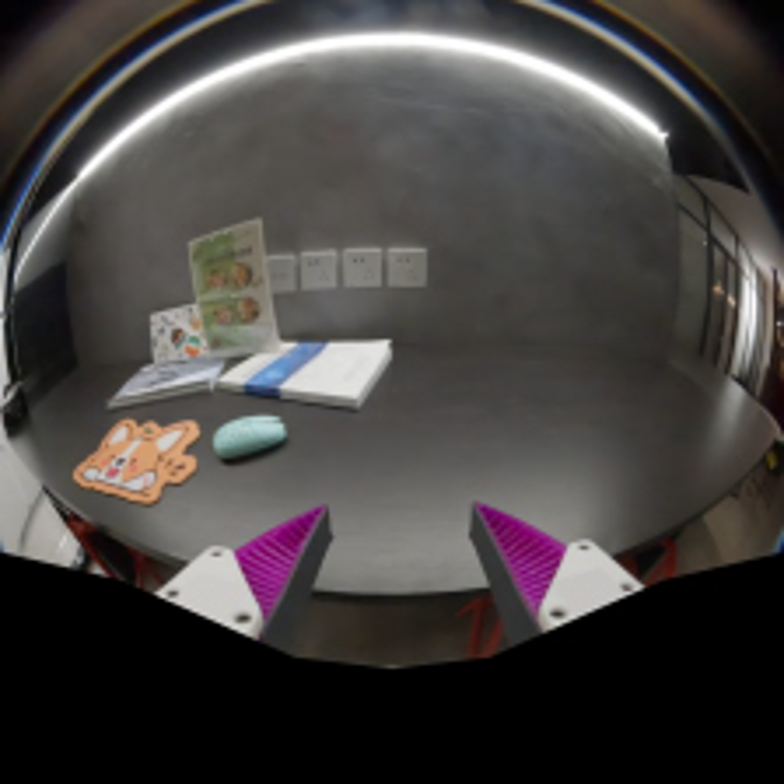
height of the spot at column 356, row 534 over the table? It's 0.0 inches up.
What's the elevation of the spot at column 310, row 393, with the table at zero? It's 0.7 inches up.
